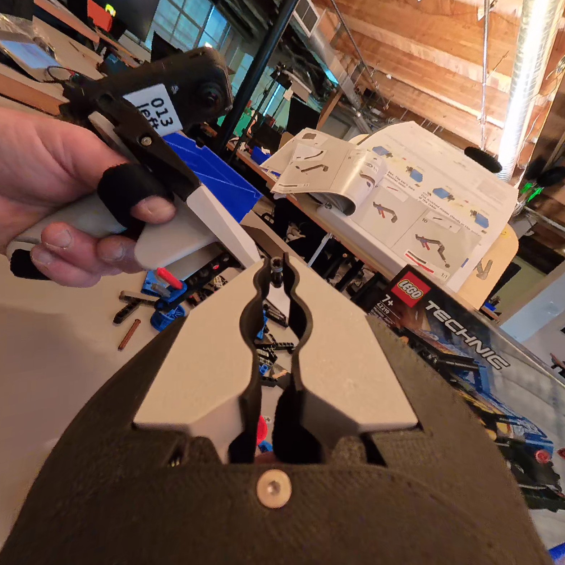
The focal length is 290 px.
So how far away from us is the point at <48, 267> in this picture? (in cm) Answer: Roughly 17cm.
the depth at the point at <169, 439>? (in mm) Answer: Roughly 59mm.
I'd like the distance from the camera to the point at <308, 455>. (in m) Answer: Roughly 0.23m.
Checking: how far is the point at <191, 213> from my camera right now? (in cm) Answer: Roughly 17cm.
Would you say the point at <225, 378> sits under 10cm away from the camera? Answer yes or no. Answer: Yes.
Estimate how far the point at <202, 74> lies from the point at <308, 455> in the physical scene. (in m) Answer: Roughly 0.30m.
